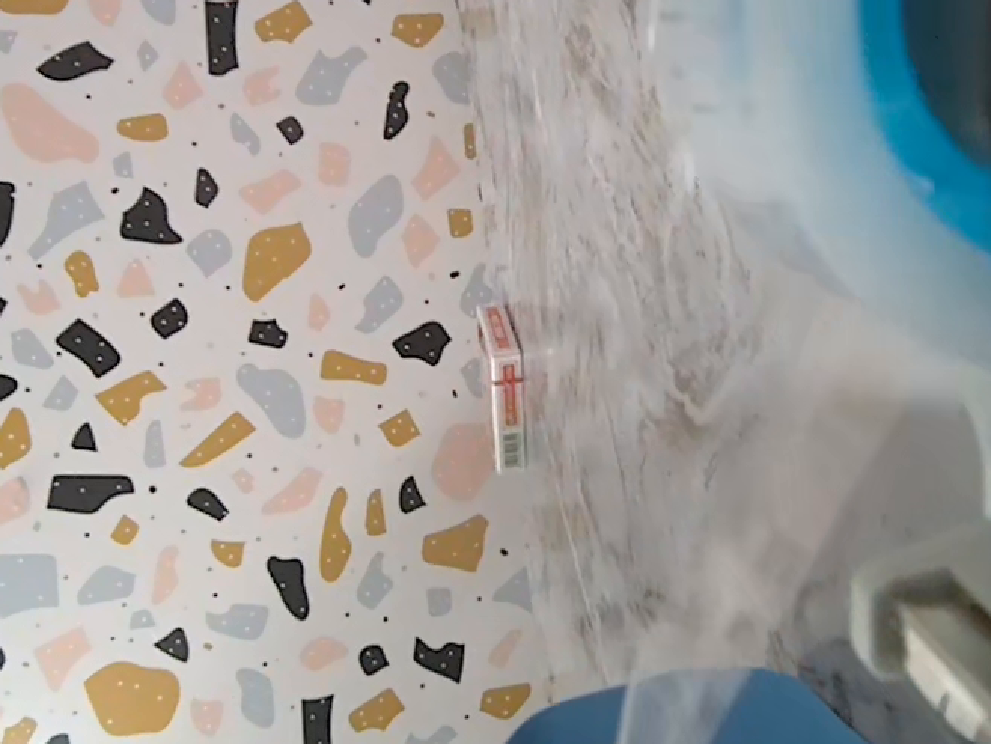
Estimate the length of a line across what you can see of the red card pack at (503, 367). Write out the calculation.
Real size ≈ 10.3 cm
Opposite edges: (496, 303), (515, 469)
Size in pixels = √((515 − 496)² + (469 − 303)²) = 167 px
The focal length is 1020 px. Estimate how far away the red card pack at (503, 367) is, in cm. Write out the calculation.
Distance = focal length × real size ÷ size in pixels = 1020 × 10.3 ÷ 167 = 62.9 cm
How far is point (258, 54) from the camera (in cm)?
76.9
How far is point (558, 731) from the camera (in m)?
0.218
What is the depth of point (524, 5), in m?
0.480
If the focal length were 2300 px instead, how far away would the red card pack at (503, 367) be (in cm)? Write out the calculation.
Distance = focal length × real size ÷ size in pixels = 2300 × 10.3 ÷ 167 = 141.9 cm
